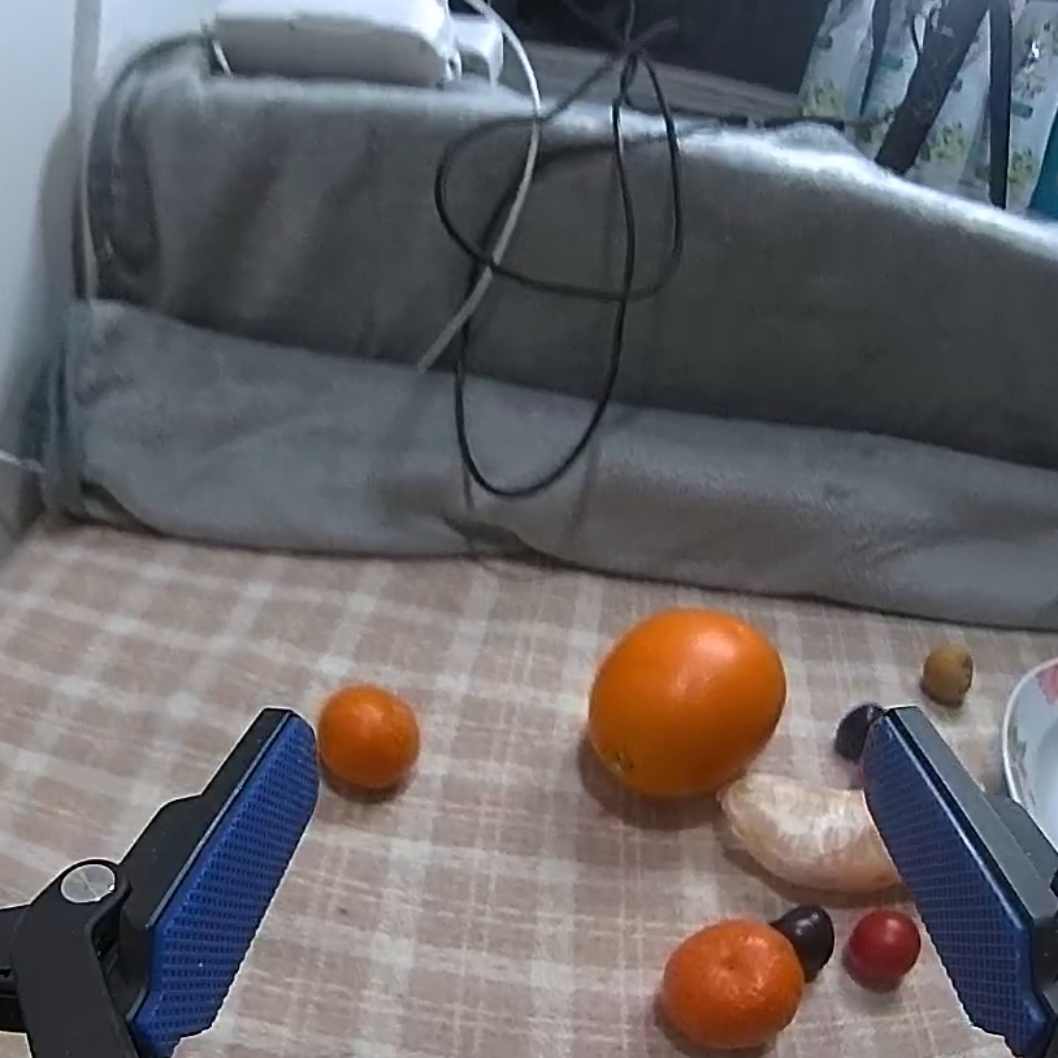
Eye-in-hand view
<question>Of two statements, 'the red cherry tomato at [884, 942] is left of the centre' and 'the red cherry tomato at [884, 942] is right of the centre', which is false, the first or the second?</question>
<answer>The first</answer>
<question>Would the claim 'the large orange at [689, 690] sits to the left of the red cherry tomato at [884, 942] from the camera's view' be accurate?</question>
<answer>Yes</answer>
